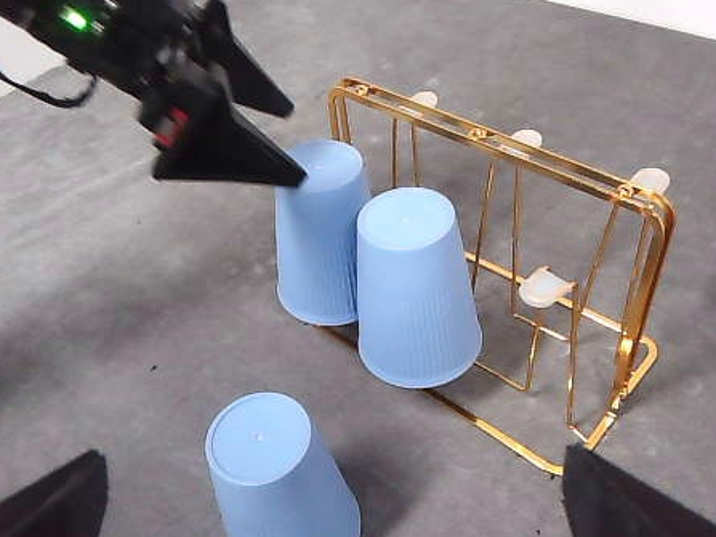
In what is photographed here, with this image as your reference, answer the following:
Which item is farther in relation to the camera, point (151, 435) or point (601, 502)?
point (151, 435)

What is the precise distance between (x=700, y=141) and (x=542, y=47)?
214mm

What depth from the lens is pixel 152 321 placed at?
22.98 inches

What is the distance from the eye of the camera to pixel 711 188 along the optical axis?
0.612 meters

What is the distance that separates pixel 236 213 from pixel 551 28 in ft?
1.367

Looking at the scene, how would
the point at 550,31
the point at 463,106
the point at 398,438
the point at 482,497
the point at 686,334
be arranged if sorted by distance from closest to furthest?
1. the point at 482,497
2. the point at 398,438
3. the point at 686,334
4. the point at 463,106
5. the point at 550,31

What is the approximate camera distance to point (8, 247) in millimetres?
668

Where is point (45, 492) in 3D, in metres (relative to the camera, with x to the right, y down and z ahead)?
(-0.045, 0.032, 0.101)

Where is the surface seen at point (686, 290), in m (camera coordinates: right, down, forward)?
(0.241, 0.017, 0.540)

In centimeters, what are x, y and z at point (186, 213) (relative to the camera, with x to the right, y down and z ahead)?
(-16.0, -5.1, 67.2)

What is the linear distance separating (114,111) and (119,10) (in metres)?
0.482

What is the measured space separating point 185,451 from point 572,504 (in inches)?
16.40

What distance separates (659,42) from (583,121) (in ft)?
0.501

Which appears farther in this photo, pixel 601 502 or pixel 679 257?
pixel 679 257

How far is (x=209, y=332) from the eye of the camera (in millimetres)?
568

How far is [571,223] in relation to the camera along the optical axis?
1.985ft

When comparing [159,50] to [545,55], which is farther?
[545,55]

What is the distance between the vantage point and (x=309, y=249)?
46.7 centimetres

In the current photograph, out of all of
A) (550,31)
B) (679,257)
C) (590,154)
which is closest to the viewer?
(679,257)

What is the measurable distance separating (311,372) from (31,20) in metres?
0.293

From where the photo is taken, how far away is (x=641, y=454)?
17.91 inches

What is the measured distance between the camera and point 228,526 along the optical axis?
1.262ft

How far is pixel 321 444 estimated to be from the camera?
0.381 meters
